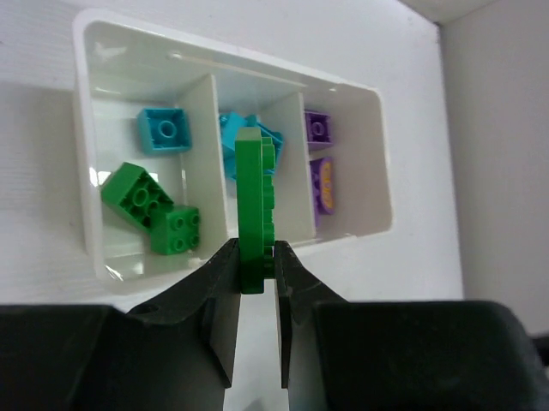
Tell me the distance from the viewpoint to point column 204, row 217. Reply in plain English. -> Close to 10.0 inches.
What depth does the camera see point column 372, row 262 at? Reply in plain English. -> Looks like 18.0 inches.
What's the camera's distance to point column 413, row 372? Reply in plain English. -> Its depth is about 1.2 inches.
From this vantage point, how far off is point column 74, row 273? Reply in plain English. -> About 9.1 inches.
I need to know which is nearer the camera, point column 234, row 223 or point column 370, row 291. Reply in plain English. -> Point column 234, row 223, I think.
Along the viewing direction, how far away is point column 319, row 247? Reply in plain English. -> Depth: 10.0 inches.
